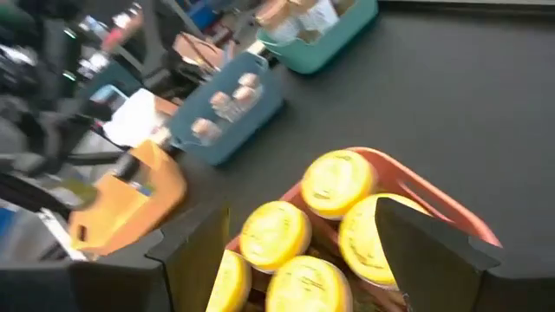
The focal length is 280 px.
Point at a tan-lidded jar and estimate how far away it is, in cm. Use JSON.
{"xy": [276, 21], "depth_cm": 47.2}
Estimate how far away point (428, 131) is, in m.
0.301
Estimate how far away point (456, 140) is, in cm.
27.7
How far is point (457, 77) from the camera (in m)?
0.322
